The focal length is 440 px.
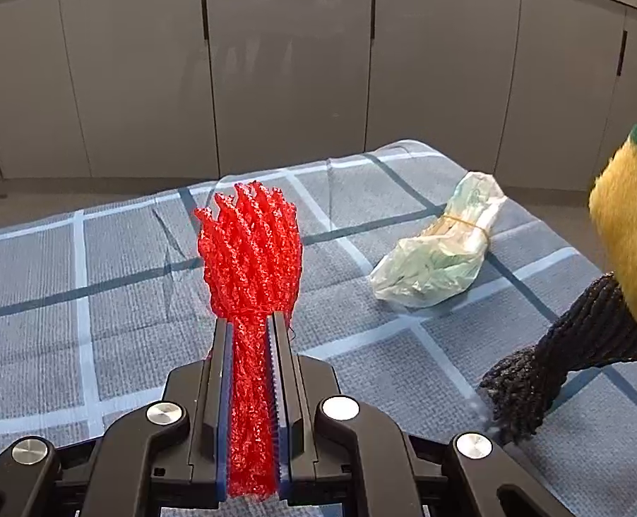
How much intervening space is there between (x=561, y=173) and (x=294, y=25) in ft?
3.174

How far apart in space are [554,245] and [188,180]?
3.646 ft

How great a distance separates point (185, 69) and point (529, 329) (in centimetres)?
106.6

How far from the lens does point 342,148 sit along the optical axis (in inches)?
47.82

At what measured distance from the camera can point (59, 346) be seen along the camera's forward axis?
0.808 ft

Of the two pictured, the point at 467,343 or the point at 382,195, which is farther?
the point at 382,195

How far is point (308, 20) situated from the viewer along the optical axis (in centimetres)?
98.1

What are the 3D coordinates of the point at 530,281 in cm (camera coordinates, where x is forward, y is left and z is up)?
(32.8, -17.5, -2.2)

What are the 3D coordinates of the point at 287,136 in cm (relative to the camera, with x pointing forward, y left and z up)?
(118.7, 8.1, 34.0)

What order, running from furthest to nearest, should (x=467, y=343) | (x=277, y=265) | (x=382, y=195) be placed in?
(x=382, y=195), (x=467, y=343), (x=277, y=265)

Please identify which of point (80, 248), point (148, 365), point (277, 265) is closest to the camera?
point (277, 265)

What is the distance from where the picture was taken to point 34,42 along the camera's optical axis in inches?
37.32

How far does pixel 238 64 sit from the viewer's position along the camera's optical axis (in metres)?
1.047

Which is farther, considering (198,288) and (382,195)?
(382,195)

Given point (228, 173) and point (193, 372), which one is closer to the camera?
point (193, 372)

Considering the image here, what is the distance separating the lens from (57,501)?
0.058m

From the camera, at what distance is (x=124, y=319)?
0.270 meters

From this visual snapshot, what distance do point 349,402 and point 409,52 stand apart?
1.132m

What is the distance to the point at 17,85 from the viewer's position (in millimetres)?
1024

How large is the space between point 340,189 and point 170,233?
0.165m

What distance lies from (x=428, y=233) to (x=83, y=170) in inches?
49.18

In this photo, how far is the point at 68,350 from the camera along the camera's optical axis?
24.5 centimetres

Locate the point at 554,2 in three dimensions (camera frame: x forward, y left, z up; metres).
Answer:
(0.931, -0.695, 0.672)
